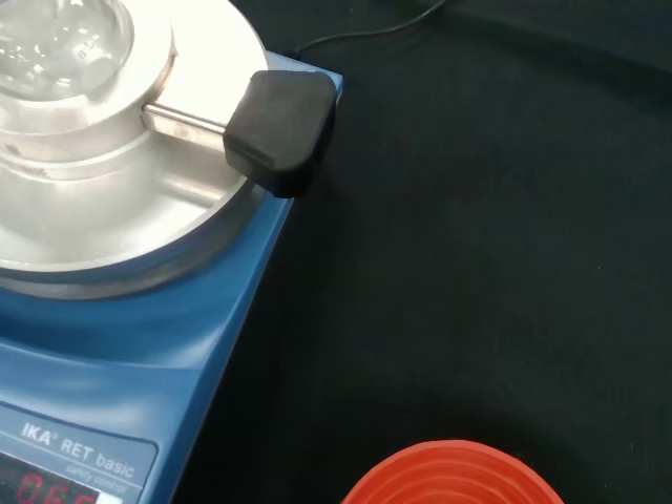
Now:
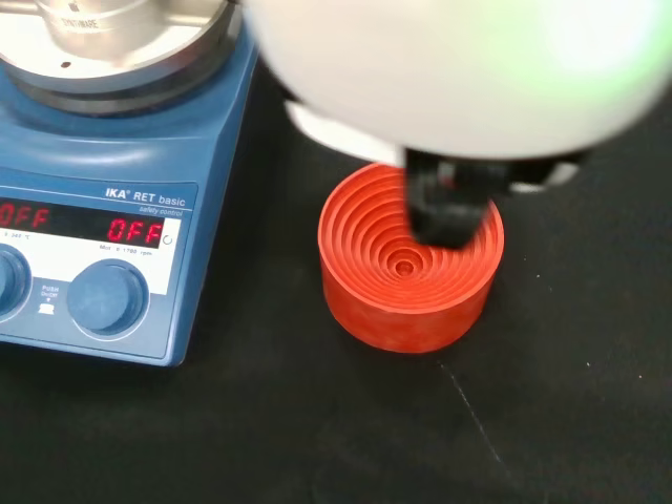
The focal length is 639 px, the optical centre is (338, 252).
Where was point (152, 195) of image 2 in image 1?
[89, 450]
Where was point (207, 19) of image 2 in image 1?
[217, 192]
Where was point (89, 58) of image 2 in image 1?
[26, 230]
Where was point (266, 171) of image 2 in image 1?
[272, 359]
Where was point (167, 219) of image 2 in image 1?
[103, 495]
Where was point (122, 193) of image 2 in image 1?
[45, 436]
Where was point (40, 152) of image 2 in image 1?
out of view
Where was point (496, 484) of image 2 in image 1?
out of view
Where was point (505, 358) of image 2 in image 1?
out of view
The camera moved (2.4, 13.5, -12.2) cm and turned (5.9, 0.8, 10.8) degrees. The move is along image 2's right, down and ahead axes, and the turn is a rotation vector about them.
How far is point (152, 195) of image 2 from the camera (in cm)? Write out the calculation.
Match in image 1: (89, 450)
Lens distortion: small
Corrected for the turn = (89, 450) rotated by (-5.9, -0.8, -10.8) degrees = (118, 573)
Disparity in y = 573 - 195 = 378 px
Pixels from centre = 573 - 252 = 321 px
Depth = (focal length · move down - pixels from centre · move ahead) / disparity = (639 · 13.5 - 321 · (-12.2)) / 378 = (8626.5 - (-3916.2)) / 378 = 12542.7 / 378 = 33.2 cm
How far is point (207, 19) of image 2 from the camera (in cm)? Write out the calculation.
Match in image 1: (217, 192)
Lens distortion: small
Corrected for the turn = (217, 192) rotated by (-5.9, -0.8, -10.8) degrees = (205, 282)
Disparity in y = 282 - 19 = 263 px
Pixels from centre = 282 - 252 = 30 px
Depth = (focal length · move down - pixels from centre · move ahead) / disparity = (639 · 13.5 - 30 · (-12.2)) / 263 = (8626.5 - (-366)) / 263 = 8992.5 / 263 = 34.2 cm
